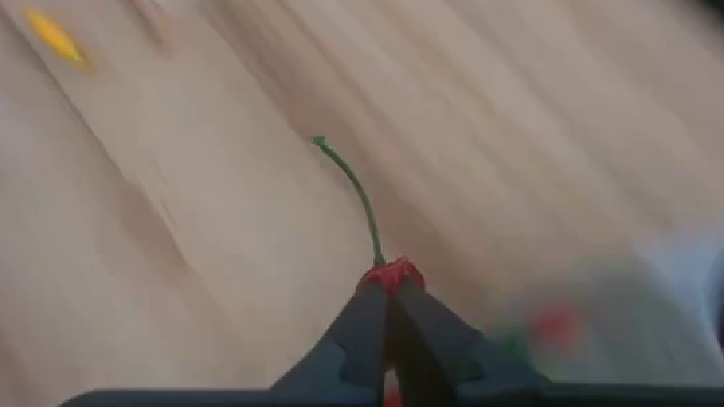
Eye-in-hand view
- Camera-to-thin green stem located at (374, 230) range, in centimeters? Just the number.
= 28.7
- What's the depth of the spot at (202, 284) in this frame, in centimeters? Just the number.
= 28.0
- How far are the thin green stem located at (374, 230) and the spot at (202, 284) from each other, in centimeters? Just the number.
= 11.8
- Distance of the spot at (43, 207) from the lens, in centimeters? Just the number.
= 29.3
